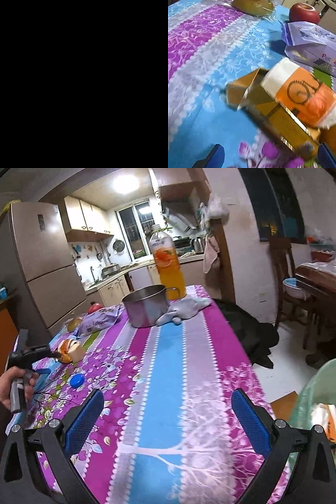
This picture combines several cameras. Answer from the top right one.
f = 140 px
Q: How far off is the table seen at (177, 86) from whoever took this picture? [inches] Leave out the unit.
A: 5.5
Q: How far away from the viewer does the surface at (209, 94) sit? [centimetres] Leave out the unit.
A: 14.6
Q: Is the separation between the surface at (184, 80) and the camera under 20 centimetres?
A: Yes
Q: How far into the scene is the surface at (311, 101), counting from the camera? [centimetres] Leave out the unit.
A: 12.7
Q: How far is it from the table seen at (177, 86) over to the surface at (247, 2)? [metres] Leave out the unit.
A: 0.241
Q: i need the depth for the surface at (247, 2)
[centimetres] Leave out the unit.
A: 28.2
